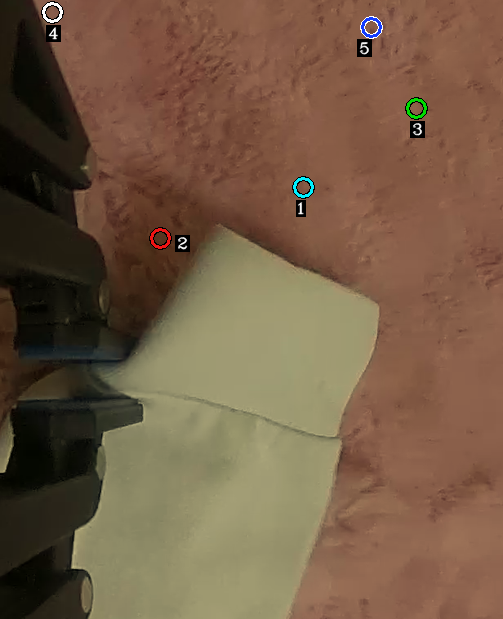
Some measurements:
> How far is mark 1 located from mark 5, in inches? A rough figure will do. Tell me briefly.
~4 inches
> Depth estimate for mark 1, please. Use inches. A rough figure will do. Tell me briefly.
About 8 inches from the camera.
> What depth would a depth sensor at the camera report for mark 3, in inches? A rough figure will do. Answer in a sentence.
It's roughly 10 inches from the lens.
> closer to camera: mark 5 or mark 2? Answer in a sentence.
Mark 2 is closer.
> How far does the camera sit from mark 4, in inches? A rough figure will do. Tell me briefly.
Looks like 6 inches.
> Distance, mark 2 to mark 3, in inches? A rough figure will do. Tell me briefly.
Around 6 inches, point to point.
